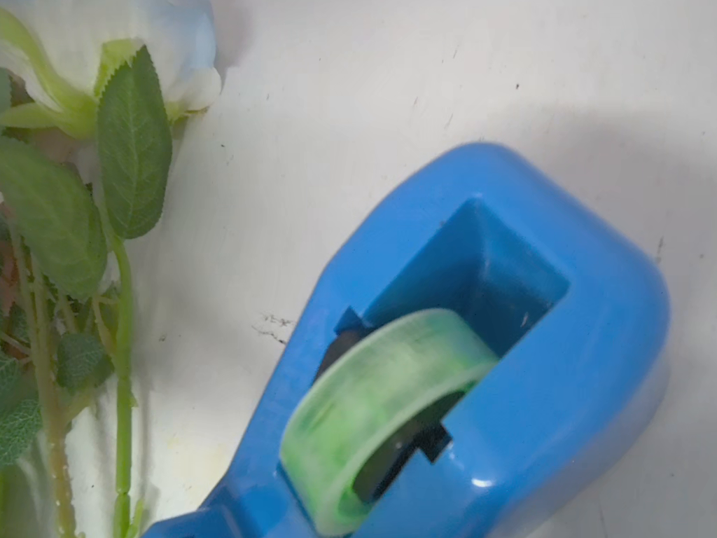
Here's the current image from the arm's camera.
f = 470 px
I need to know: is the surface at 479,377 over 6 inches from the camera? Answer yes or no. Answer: No
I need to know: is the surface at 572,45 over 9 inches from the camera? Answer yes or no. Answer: No
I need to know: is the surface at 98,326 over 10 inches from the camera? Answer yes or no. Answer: No
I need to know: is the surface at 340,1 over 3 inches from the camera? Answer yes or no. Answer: Yes
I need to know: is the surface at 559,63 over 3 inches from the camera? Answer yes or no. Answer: Yes
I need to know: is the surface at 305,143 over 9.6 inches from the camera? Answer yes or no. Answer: No
